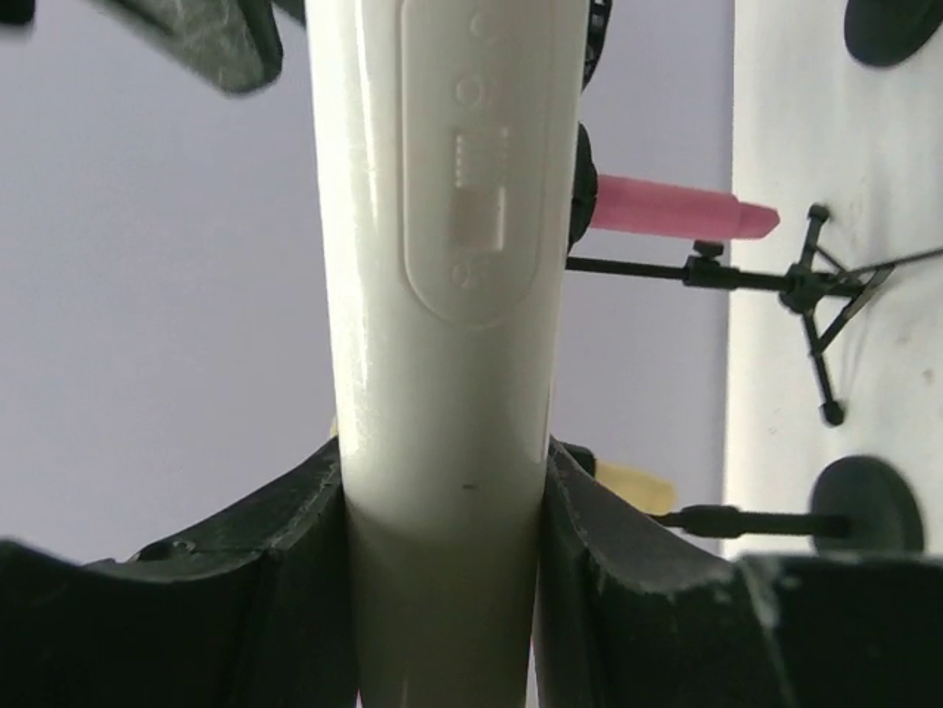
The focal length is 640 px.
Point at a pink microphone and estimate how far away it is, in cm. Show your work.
Pixel: (640, 207)
Edge pixels: (683, 236), (690, 187)
Size in pixels = √((690 - 683)² + (236 - 187)²) = 49 px
True size ≈ 3.0 cm
Distance from the camera = focal length × true size / size in pixels = 640 × 3.0 / 49 = 39.2 cm
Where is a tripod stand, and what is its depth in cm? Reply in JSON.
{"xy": [805, 286], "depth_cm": 47.7}
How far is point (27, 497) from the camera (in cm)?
61.0
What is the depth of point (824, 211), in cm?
55.8
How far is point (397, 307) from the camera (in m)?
0.076
